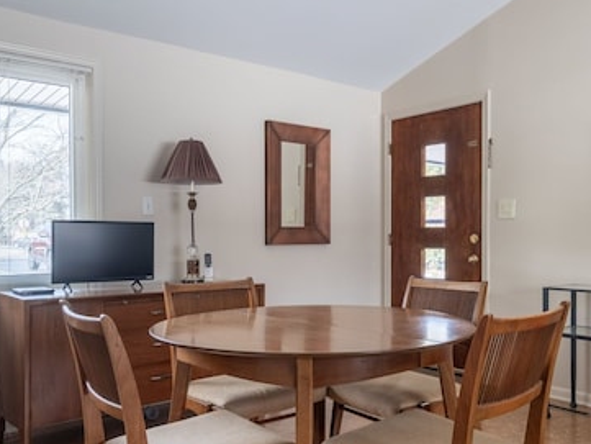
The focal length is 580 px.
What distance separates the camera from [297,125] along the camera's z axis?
4.23 m

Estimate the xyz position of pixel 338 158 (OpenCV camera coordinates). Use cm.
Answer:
(33, -49, 449)

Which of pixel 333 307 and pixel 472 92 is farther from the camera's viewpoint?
pixel 472 92

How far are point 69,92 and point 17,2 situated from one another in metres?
0.52

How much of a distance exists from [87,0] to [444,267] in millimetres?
2825

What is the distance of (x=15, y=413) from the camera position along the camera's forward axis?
2.81 meters

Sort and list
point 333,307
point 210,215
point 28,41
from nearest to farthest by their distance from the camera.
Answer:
1. point 333,307
2. point 28,41
3. point 210,215

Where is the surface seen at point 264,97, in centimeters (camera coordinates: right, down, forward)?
(-21, -86, 408)

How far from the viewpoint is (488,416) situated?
1.42 meters

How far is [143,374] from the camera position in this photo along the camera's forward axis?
2952 mm

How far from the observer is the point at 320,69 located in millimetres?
4243

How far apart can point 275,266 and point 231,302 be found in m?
1.51

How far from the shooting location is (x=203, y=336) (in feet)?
5.72

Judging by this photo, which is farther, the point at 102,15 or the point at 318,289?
the point at 318,289

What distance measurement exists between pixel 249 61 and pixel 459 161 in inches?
63.4

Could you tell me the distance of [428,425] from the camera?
168 cm

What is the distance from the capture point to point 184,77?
371cm

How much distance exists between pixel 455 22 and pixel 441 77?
0.43 metres

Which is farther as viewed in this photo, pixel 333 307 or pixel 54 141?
pixel 54 141

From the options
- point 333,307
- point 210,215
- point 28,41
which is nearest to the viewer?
point 333,307

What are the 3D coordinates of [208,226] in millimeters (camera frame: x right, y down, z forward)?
(-552, 35, 3781)

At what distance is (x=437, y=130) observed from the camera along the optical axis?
13.9 ft

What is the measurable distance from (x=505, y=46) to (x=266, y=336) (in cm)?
298
